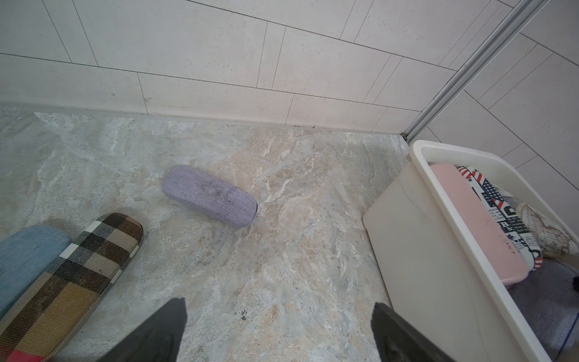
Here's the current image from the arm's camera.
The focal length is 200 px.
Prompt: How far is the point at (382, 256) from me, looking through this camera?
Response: 36.0 centimetres

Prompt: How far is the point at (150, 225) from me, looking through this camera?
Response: 30.8 centimetres

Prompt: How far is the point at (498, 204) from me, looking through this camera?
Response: 29.5 centimetres

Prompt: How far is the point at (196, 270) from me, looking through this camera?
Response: 29.1 centimetres

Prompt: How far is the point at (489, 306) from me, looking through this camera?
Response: 21.0 centimetres

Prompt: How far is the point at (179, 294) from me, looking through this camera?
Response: 27.0 centimetres

